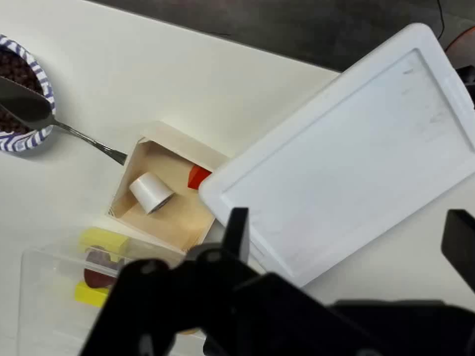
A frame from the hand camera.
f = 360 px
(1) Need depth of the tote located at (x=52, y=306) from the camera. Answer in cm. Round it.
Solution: 59 cm.
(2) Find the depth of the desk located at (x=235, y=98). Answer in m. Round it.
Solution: 0.48 m.
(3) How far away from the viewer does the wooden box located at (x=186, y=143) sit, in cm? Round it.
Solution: 48 cm.
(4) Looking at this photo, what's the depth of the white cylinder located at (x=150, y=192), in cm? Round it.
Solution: 48 cm.
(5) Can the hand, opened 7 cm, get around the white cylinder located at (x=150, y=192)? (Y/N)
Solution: Y.
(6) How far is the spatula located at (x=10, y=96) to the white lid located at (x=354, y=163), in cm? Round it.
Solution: 44 cm.
